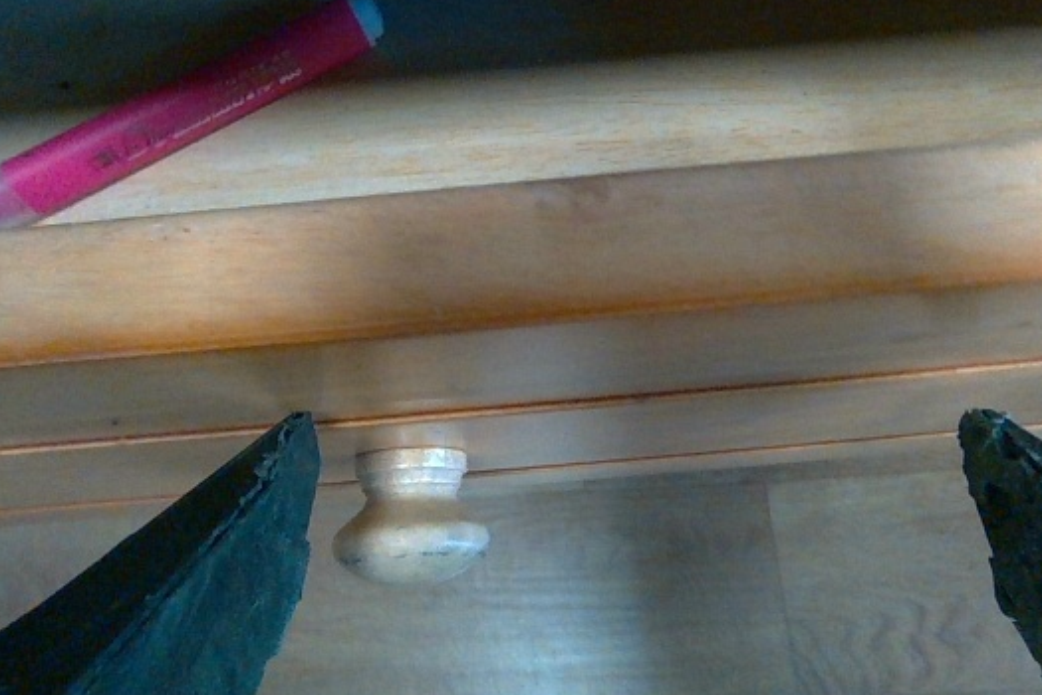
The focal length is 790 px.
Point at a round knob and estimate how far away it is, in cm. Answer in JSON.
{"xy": [413, 515], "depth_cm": 11.1}
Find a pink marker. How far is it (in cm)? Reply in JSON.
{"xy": [167, 122], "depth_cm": 19.0}
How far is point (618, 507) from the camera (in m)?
0.45
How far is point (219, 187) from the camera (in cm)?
18.9
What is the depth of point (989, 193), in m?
0.07
